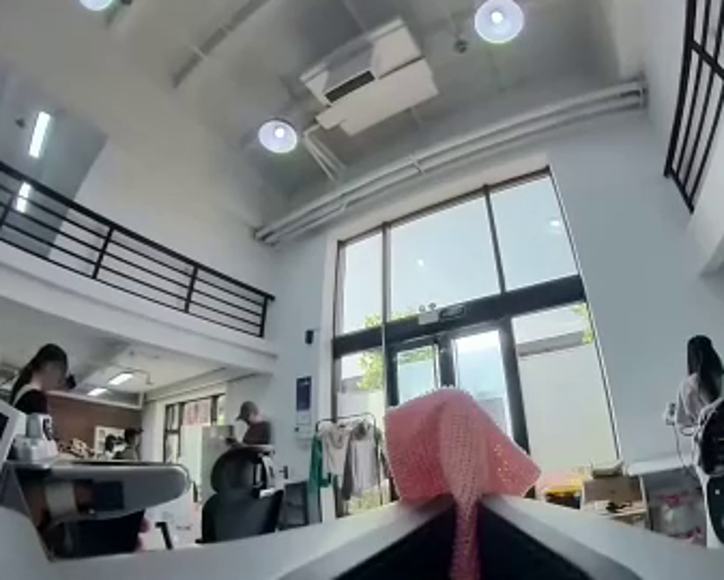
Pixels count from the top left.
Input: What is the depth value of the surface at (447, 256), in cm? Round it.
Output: 410 cm
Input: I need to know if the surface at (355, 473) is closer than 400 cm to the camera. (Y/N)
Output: Y
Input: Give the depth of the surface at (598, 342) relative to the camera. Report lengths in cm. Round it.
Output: 236 cm
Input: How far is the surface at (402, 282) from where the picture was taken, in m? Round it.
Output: 4.41 m
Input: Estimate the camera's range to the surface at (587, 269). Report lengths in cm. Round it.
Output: 267 cm
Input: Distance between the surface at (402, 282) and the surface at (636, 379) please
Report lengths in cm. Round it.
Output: 306 cm
